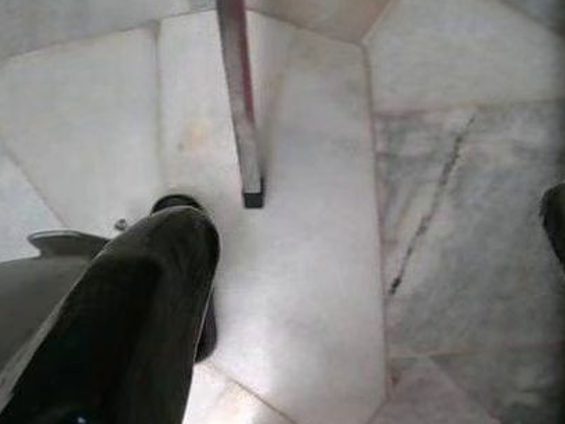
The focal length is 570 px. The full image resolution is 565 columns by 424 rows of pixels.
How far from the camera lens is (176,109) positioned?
23.95 inches

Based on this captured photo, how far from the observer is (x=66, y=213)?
62.1cm

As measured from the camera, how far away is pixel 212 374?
0.646m

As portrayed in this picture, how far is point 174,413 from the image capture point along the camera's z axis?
72 millimetres

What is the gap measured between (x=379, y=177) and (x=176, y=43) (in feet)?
0.849

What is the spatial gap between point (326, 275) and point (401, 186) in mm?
129

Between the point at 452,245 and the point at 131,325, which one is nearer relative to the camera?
the point at 131,325

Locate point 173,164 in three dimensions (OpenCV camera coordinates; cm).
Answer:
(-11.7, -5.0, 61.5)

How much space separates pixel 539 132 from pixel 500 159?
51 mm

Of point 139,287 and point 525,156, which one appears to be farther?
point 525,156

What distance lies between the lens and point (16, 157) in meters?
0.615

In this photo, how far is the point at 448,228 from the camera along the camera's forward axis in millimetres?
625

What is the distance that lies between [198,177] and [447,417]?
1.309ft

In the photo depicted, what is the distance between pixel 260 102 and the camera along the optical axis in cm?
60.9

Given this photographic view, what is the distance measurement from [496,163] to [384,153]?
0.409 feet

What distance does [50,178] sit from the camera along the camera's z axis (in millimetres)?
617

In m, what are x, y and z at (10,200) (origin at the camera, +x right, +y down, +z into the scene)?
(-0.293, -0.012, 0.620)

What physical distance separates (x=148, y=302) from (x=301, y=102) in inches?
21.95

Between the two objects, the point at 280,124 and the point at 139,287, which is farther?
the point at 280,124

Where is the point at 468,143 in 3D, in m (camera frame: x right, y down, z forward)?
(0.204, -0.075, 0.615)

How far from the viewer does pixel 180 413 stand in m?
0.075
